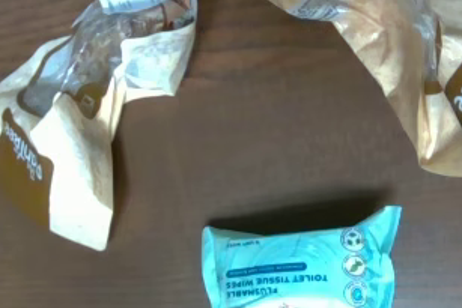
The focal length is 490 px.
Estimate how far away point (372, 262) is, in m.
0.28
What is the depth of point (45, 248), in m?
0.38
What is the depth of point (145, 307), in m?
0.36
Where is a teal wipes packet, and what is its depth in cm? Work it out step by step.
Location: (310, 272)
Edge pixels: (206, 290), (392, 278)
Size in the image = sqrt((392 - 206)^2 + (290 - 278)^2) = 186 px
True size ≈ 11.1 cm
Depth = focal length * true size / size in the image = 490 * 11.1 / 186 = 29.2 cm
